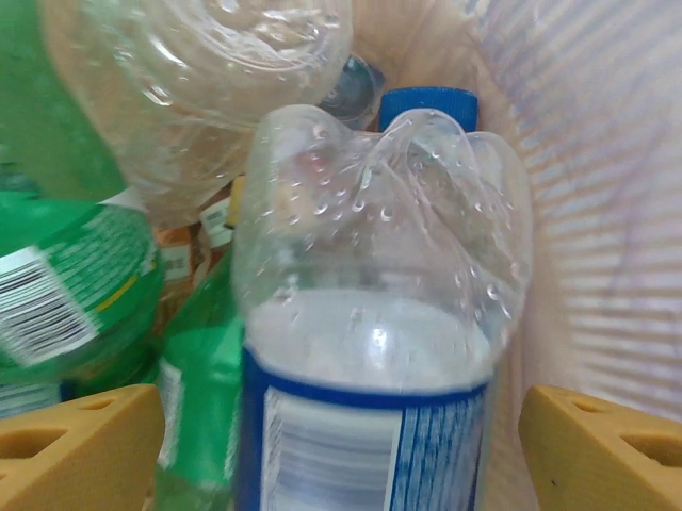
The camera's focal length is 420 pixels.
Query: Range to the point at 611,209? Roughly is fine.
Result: ~4 in
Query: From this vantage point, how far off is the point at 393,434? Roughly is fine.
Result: ~3 in
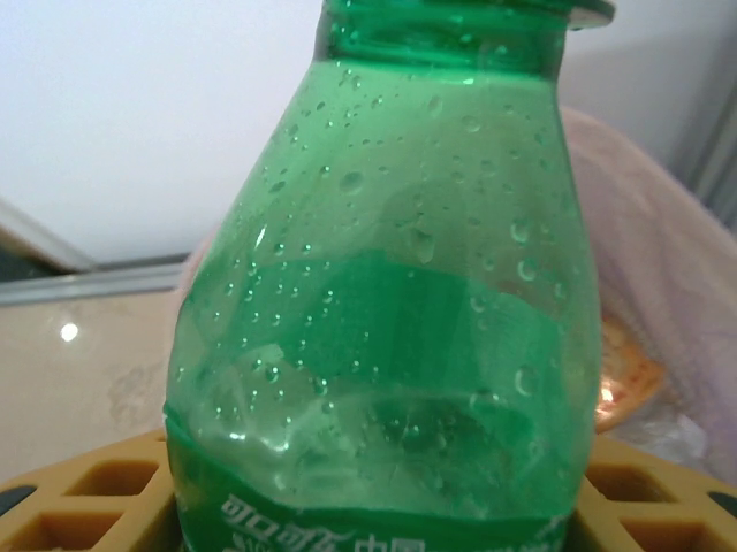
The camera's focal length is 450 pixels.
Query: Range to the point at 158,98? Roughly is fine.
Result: ~19 in
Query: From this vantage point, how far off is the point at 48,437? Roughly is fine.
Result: ~23 in
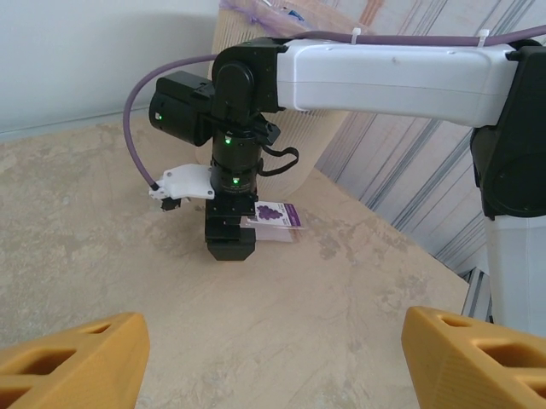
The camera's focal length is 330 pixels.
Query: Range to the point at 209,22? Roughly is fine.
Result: ~31 in
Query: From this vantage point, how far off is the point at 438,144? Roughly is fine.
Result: ~26 in
